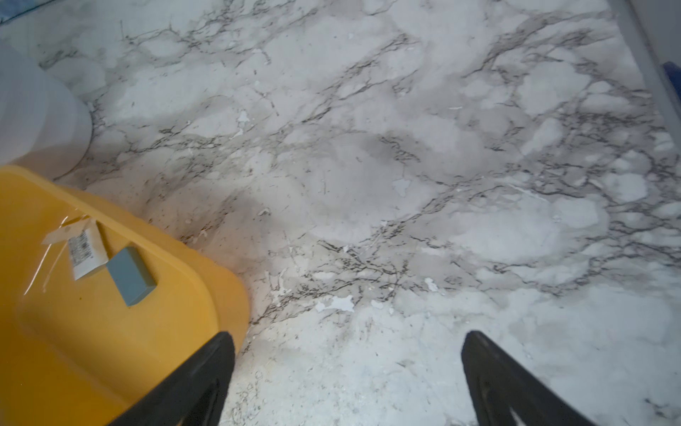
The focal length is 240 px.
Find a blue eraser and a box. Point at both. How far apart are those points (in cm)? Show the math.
Blue eraser: at (130, 277), depth: about 21.3 cm
Box: at (110, 331), depth: about 21.8 cm
Gap across the image: about 5.3 cm
Depth gap = 21.8 - 21.3 = 0.5 cm
Total distance = sqrt(gap across the image^2 + depth gap^2) = sqrt(5.3^2 + 0.5^2) = 5.3 cm
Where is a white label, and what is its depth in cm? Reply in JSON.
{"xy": [84, 250], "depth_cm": 22.2}
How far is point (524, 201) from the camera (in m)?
0.20
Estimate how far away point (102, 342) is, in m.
0.22
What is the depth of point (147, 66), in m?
0.26
